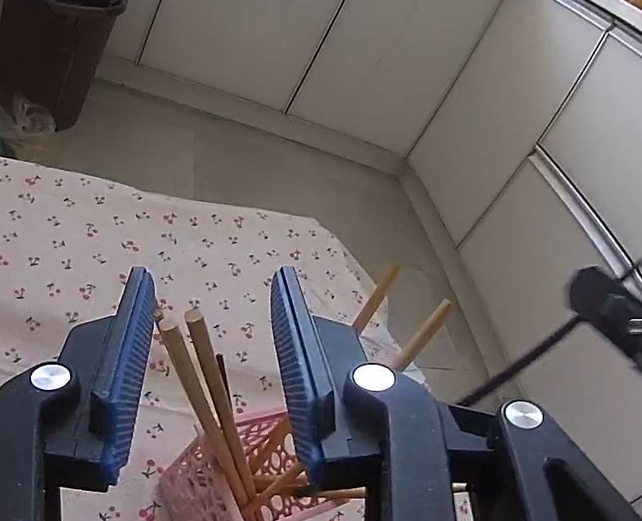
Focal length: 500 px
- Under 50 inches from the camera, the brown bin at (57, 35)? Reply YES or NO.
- YES
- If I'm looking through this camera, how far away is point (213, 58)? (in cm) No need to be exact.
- 112 centimeters
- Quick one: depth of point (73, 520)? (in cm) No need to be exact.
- 28 centimeters
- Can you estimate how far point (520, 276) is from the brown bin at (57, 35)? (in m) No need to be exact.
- 1.03 meters
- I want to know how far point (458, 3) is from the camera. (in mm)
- 1142 millimeters
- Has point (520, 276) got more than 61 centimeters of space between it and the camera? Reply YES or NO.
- YES
